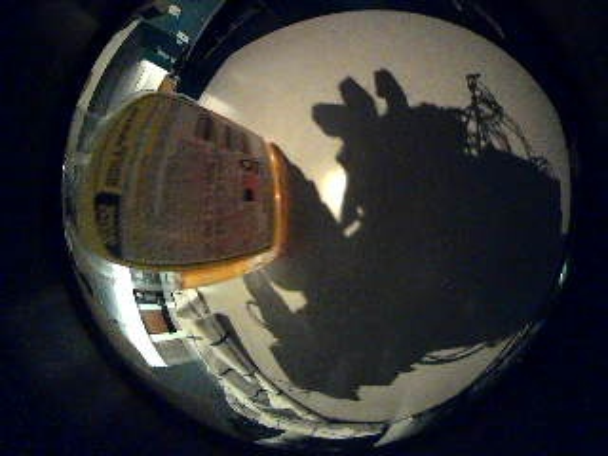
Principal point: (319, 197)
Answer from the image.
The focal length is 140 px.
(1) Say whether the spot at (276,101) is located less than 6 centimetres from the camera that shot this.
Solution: No
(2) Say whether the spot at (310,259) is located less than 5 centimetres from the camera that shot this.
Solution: No
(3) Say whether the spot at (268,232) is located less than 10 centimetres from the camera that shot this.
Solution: Yes
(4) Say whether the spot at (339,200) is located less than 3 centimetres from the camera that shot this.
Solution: No
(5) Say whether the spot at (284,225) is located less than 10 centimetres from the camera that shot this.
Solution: Yes
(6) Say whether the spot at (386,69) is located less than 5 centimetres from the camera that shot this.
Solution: No
